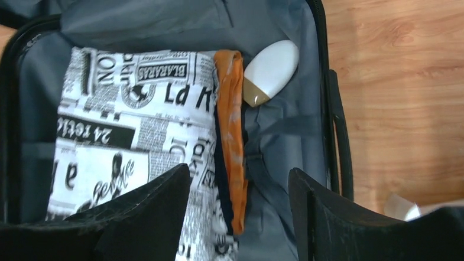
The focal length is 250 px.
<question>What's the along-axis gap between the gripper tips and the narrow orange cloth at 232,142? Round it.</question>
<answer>0.12 meters.</answer>
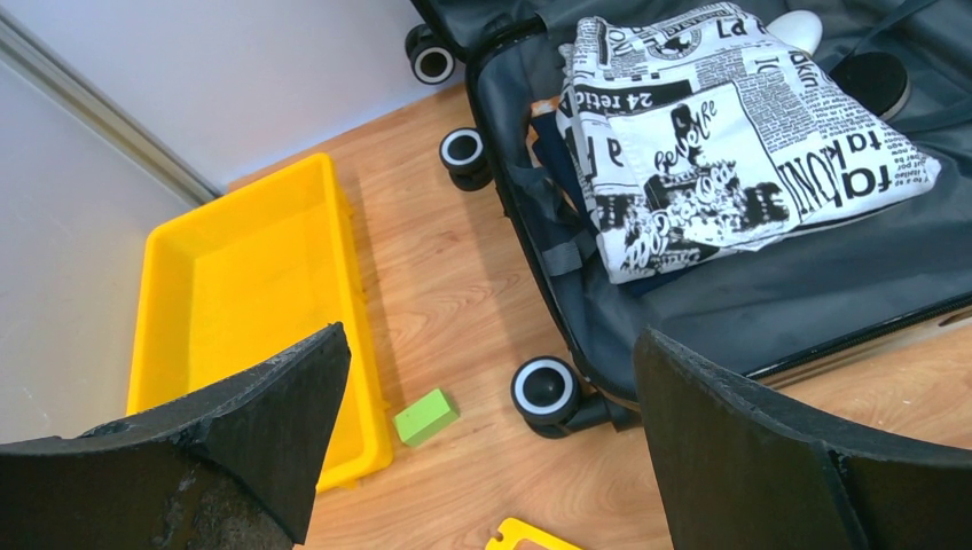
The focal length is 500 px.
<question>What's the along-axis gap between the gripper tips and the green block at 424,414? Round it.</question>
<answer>0.10 meters.</answer>
